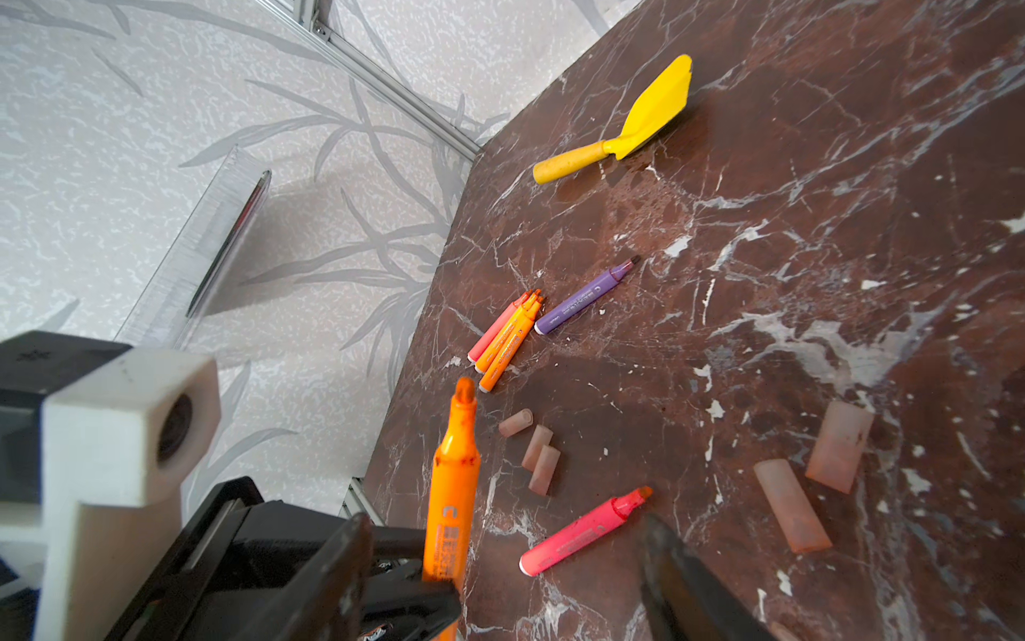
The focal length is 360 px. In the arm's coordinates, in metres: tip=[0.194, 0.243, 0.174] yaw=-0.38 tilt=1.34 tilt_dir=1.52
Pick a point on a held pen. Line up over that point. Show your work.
Held pen: at (451, 487)
Spot straight below the gripper: (775, 580)
Offset right in the image ≈ -0.021 m
Offset up in the image ≈ 0.015 m
Image right, in the arm's axes = (cos(yaw), sin(yaw)) = (cos(-0.38), sin(-0.38)) = (0.929, -0.371)
Image up, in the arm's axes = (-sin(yaw), cos(yaw)) = (0.371, 0.929)
Move = offset right · image right + offset up · image up = -0.021 · (0.929, -0.371) + 0.015 · (0.371, 0.929) = (-0.014, 0.022) m
Goal = tip + move = (0.194, 0.243) + (-0.014, 0.022) = (0.180, 0.265) m
Distance to move = √((-0.014)² + 0.022²) = 0.026 m
Lined up to begin with (within 0.02 m)? 0.026 ≥ 0.02, so no
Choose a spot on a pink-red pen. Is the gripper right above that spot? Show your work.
Pink-red pen: at (582, 533)
Spot straight below the gripper: (775, 580)
Offset right in the image ≈ -0.102 m
Offset up in the image ≈ 0.035 m
Image right, in the arm's axes = (cos(yaw), sin(yaw)) = (cos(-0.38), sin(-0.38)) = (0.929, -0.371)
Image up, in the arm's axes = (-sin(yaw), cos(yaw)) = (0.371, 0.929)
Move = offset right · image right + offset up · image up = -0.102 · (0.929, -0.371) + 0.035 · (0.371, 0.929) = (-0.082, 0.070) m
Goal = tip + move = (0.194, 0.243) + (-0.082, 0.070) = (0.112, 0.313) m
Distance to move = √((-0.082)² + 0.070²) = 0.108 m
Lined up (within 0.02 m)? 0.108 ≥ 0.02, so no
